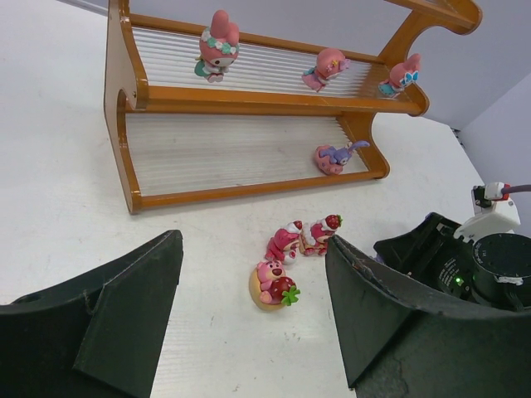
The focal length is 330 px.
Question: From what you can see, is the pink-and-purple toy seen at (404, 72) narrow enough to fit between fingers opened to 1 in? Answer yes or no.
Answer: No.

Question: Is the purple bunny found to the left or right of the flower collar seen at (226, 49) in this wrist-cam image?
Answer: Right.

Question: To get to the pink-and-purple toy, must the flower collar move right or left in the picture?
Answer: Right.

Question: The flower collar is fixed. To meet it, should the pink-and-purple toy go farther from the camera or closer to the camera? Reply with one of those two words.
Answer: Closer.

Question: versus the purple bunny, is the flower collar farther or closer in camera depth?
Answer: Closer.

